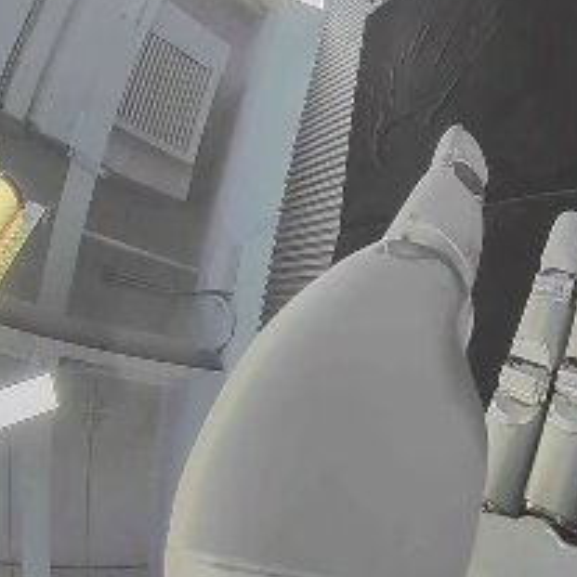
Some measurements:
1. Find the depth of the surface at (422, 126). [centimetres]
98 cm
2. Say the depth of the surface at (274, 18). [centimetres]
230 cm
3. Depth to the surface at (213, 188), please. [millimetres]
2257 mm
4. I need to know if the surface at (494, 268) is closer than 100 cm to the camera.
yep
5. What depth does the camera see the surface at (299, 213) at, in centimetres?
161 cm
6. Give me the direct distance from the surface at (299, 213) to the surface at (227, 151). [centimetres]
85 cm
